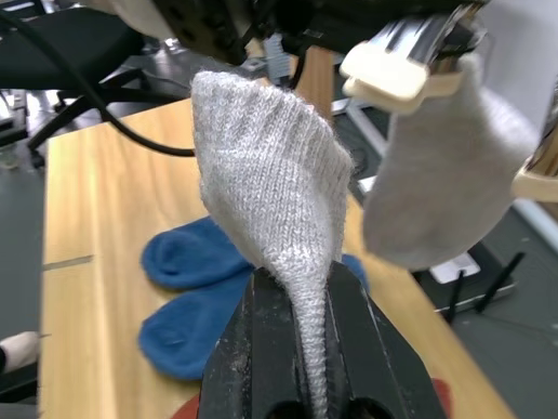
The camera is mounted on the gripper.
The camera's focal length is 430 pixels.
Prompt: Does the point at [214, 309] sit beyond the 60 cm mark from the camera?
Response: no

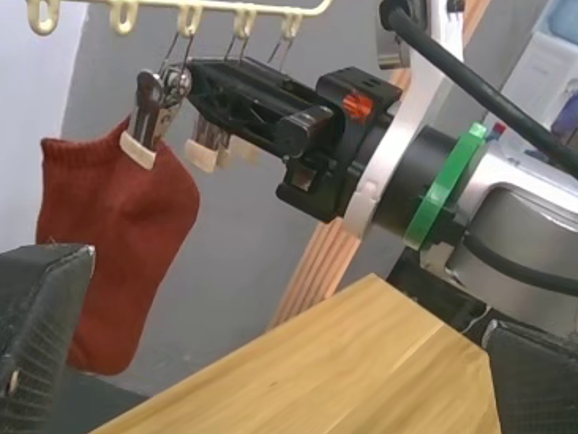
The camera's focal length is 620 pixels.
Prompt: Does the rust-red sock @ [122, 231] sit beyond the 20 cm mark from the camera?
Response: yes

